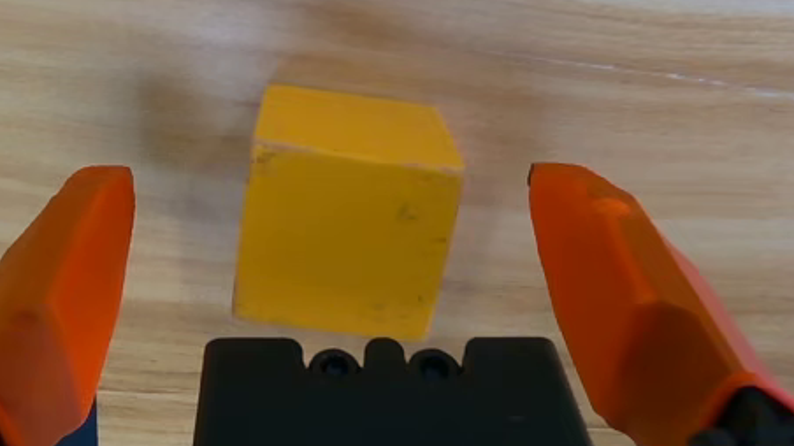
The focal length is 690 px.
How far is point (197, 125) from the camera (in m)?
0.166
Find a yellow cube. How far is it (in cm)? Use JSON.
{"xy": [353, 187], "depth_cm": 12.8}
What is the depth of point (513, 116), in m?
0.163
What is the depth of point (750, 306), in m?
0.179
